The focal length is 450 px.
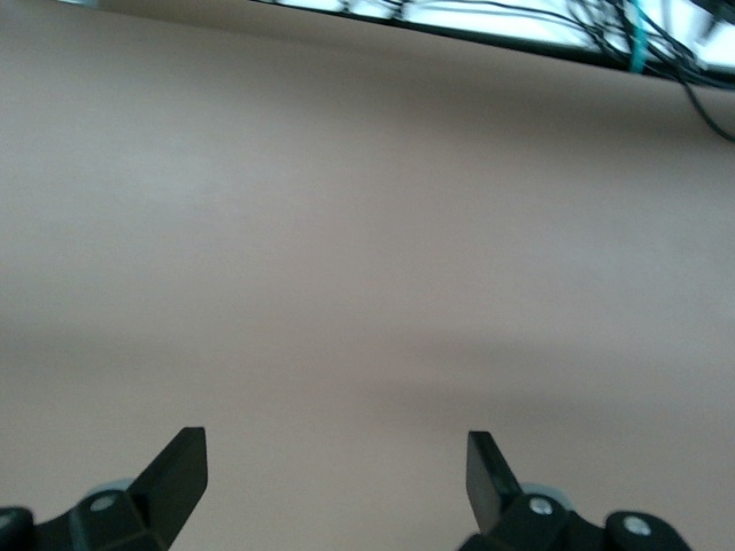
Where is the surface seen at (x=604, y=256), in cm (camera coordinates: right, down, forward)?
(30.1, -2.7, 56.7)

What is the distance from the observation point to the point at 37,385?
1.847 feet

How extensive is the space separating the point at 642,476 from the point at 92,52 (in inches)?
34.89

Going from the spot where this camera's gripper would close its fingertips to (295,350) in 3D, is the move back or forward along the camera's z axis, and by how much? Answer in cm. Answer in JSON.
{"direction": "forward", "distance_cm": 40.0}

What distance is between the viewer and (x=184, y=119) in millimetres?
547

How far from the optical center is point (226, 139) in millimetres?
549

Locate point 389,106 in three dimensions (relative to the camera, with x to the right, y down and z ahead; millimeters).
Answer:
(24, -213, 550)

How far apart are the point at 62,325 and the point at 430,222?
0.486 metres

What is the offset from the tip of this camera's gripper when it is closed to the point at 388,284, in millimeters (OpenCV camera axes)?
(34, -51, 400)

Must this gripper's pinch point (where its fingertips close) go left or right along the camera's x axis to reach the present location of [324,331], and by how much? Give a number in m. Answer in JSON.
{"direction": "left", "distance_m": 0.047}

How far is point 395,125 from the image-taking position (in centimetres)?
55.2

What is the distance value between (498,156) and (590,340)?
26.5 cm

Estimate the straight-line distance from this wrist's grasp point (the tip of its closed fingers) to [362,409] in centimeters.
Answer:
42.1

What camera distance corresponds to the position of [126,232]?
555mm

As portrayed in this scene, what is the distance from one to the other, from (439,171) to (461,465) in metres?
0.379

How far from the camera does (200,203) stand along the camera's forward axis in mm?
552

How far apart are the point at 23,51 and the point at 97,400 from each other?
441mm

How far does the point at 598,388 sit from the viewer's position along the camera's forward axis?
57.6 cm

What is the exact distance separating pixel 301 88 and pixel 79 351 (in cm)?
43.5

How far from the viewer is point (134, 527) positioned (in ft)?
0.321

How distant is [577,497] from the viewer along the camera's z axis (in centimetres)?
58.0

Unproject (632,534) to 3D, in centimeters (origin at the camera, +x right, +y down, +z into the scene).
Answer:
(5.5, 5.4, 9.2)
